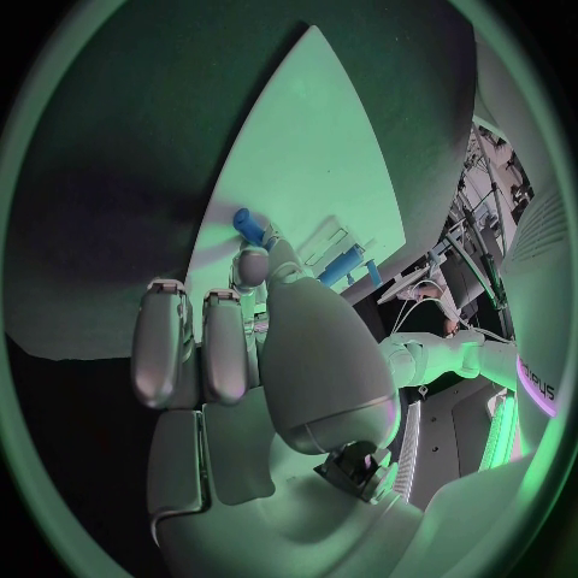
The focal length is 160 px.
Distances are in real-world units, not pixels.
Q1. Based on this photo, what's the distance between the spot at pixel column 391, row 181 and the spot at pixel column 399, row 351?
A1. Around 31.4 centimetres

Q2. how far away is the spot at pixel column 390, row 269 from the camera in this shot
A2. Around 47.5 centimetres

Q3. Find the distance between the spot at pixel column 399, row 351 and the camera.
A3. Around 31.3 centimetres

Q4. Which is farther out, the spot at pixel column 308, row 242 or the spot at pixel column 259, row 231?
A4. The spot at pixel column 308, row 242

Q5. which is nearer, the spot at pixel column 376, row 199 or the spot at pixel column 158, row 242
A5. The spot at pixel column 158, row 242

